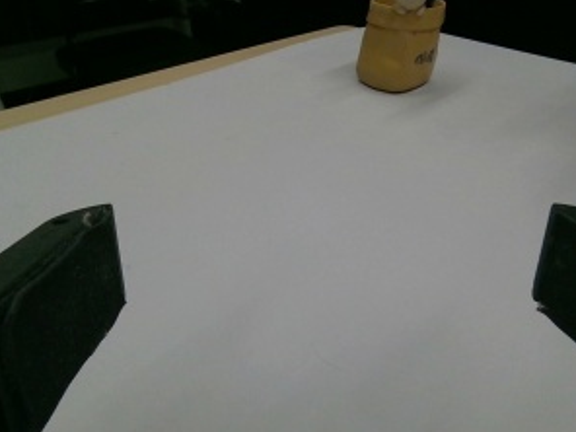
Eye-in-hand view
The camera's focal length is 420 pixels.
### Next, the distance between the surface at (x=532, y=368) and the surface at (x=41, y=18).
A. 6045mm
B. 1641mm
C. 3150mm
B. 1641mm

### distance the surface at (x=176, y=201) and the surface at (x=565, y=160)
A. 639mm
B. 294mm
B. 294mm

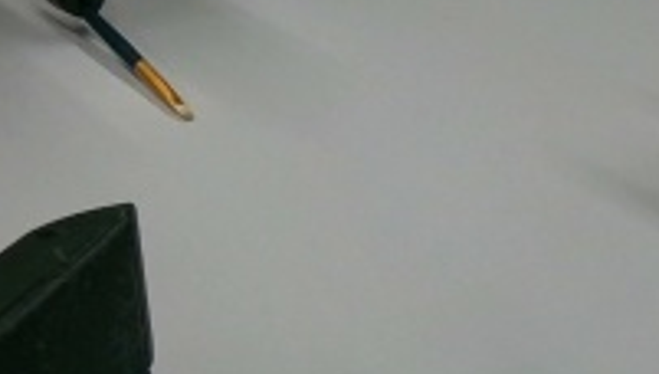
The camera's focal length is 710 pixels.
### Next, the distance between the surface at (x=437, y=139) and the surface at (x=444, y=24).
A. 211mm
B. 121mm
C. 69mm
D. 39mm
B. 121mm

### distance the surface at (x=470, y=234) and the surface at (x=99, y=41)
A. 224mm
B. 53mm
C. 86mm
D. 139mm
A. 224mm

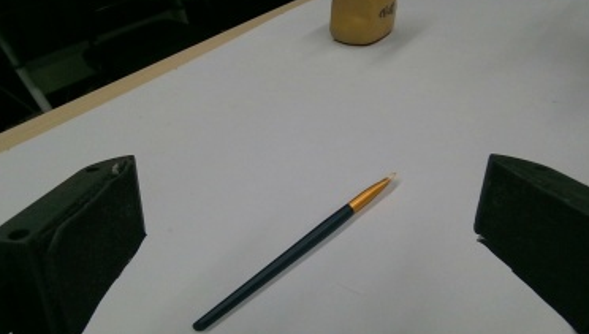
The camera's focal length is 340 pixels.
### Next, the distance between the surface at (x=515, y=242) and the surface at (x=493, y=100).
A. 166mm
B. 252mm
B. 252mm

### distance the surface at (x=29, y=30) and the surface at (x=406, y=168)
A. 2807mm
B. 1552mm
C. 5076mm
B. 1552mm

